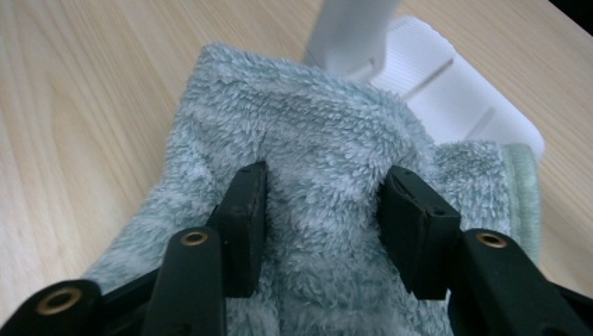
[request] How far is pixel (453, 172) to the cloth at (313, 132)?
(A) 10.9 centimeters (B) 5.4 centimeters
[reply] B
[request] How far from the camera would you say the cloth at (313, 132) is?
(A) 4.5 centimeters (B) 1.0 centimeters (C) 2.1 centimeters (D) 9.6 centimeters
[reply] D
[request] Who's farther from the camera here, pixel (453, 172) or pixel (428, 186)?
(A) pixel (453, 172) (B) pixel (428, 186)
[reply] A
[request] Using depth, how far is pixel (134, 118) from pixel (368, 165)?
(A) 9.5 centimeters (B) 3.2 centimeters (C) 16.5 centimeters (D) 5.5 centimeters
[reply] A
